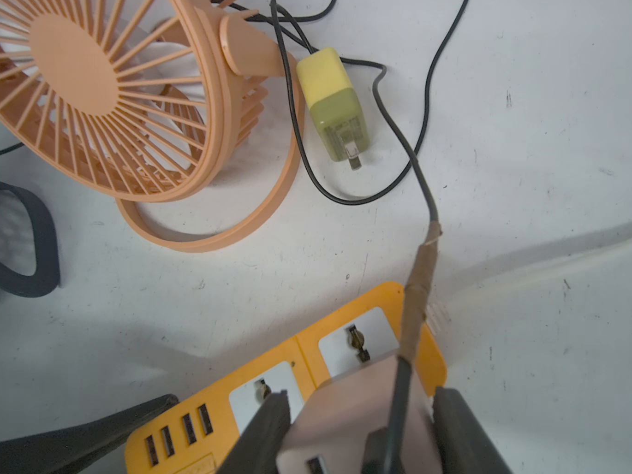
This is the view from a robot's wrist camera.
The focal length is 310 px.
Tell me if the yellow adapter would slide into a 50 millimeters opening without touching the sides. Reply YES or NO.
YES
How long would a straight line from the yellow adapter located at (x=330, y=94) to the orange desk fan located at (x=86, y=35) be? Roughly is fine.
106 millimeters
